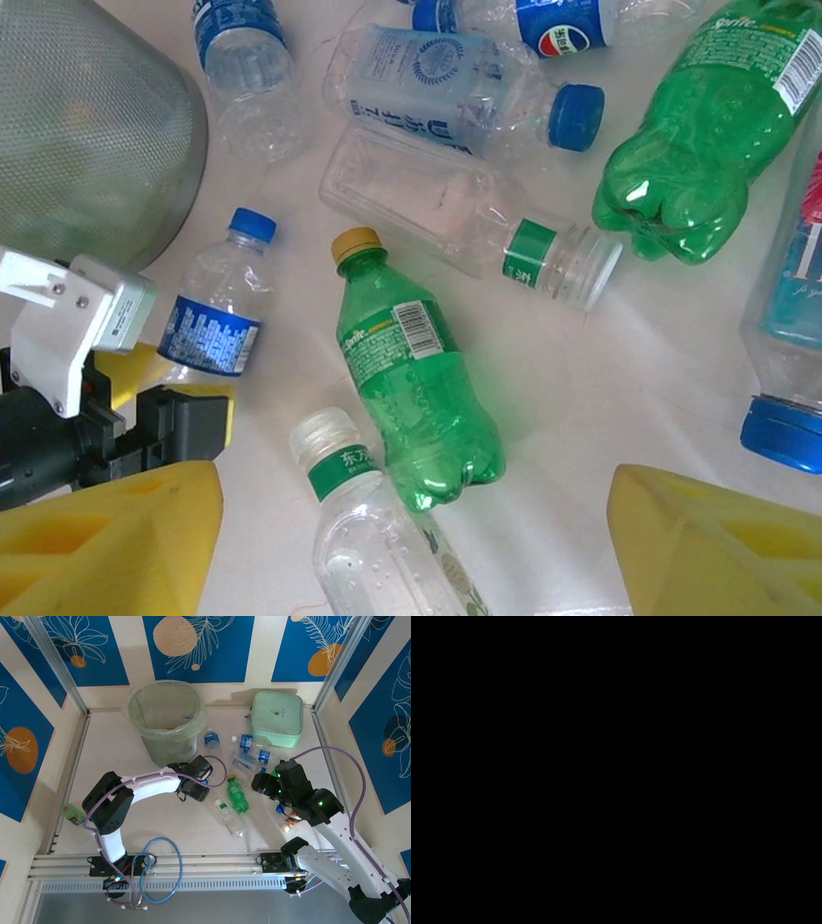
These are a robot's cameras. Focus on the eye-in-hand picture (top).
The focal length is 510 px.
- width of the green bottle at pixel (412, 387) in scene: 2.2 in
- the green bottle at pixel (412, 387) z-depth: 9.9 in
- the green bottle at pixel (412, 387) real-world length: 6.2 in
